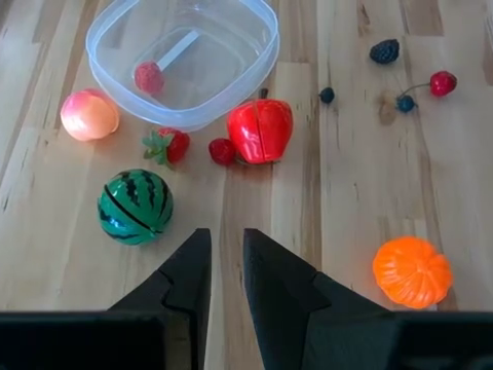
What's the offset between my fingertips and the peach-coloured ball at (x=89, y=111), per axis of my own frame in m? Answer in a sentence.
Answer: The fingertips need to go 0.116 m to the left, 0.017 m up and 0.216 m forward.
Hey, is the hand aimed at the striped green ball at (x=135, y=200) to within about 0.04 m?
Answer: No.
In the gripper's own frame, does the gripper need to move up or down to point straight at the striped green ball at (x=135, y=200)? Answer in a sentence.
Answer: In the gripper frame, pointing straight at the striped green ball at (x=135, y=200) requires the gripper to move down.
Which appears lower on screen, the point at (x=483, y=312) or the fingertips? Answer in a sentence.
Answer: The point at (x=483, y=312) is lower in the image.
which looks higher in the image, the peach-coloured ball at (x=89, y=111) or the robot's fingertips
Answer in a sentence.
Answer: The peach-coloured ball at (x=89, y=111) is higher in the image.
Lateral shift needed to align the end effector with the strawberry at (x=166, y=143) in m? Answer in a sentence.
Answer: It comes to 0.044 m to the left.
